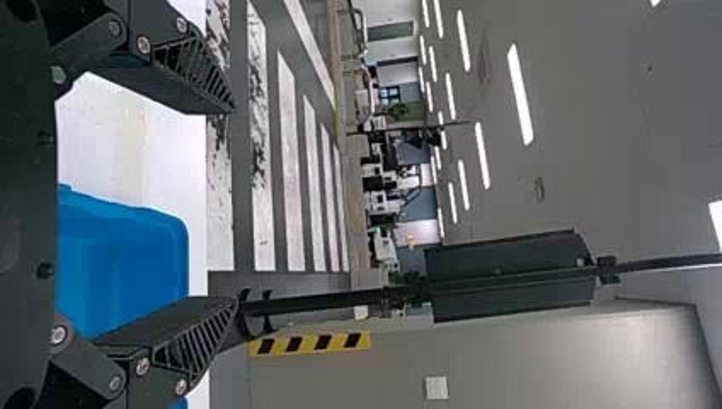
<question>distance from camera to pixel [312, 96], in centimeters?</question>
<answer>518.0 cm</answer>
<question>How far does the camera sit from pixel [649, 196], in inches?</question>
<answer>96.5 in</answer>
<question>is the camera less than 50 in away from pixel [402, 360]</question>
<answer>no</answer>
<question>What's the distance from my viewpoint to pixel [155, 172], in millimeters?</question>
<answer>522 mm</answer>
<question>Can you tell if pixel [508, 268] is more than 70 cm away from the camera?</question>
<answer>yes</answer>
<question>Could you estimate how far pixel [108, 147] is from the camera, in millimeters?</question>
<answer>441 mm</answer>
